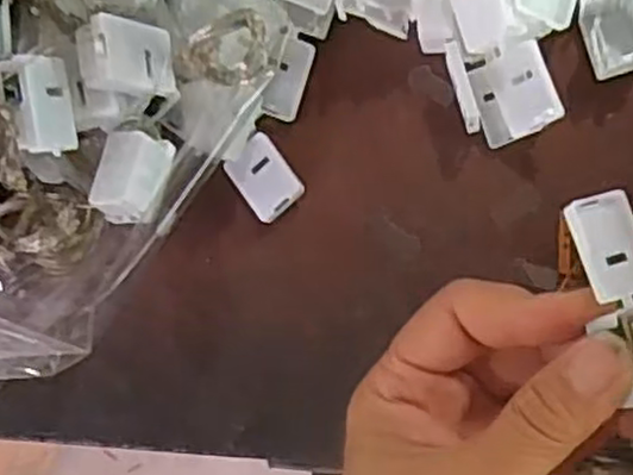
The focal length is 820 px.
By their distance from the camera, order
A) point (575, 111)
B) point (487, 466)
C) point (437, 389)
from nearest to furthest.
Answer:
point (487, 466) → point (437, 389) → point (575, 111)

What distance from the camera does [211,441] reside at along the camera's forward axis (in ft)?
0.965

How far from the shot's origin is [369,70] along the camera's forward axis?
303mm

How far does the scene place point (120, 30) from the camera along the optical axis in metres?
0.252

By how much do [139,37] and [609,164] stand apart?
15.9cm

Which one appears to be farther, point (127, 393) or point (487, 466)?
point (127, 393)

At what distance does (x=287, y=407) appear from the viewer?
0.961ft

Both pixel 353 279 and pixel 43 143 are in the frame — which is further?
pixel 353 279

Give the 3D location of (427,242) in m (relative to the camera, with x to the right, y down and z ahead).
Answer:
(0.040, 0.002, 0.292)

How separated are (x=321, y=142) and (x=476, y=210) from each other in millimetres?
60

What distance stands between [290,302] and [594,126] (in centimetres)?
12.2

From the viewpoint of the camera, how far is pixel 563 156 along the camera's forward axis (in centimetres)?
28.8

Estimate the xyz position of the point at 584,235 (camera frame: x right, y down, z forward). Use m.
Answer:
(0.068, 0.000, 0.207)

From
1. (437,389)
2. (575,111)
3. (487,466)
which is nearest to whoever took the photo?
(487,466)

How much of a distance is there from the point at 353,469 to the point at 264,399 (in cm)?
7.0

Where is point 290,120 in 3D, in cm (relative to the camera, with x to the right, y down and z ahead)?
(-0.9, -4.0, 30.4)

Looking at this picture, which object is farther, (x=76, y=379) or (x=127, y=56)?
(x=76, y=379)

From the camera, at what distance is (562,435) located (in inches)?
7.85

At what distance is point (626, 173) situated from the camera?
0.926 feet

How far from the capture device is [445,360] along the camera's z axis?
0.763 feet

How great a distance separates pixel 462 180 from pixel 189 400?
12.6 centimetres

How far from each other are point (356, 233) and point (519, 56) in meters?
0.080
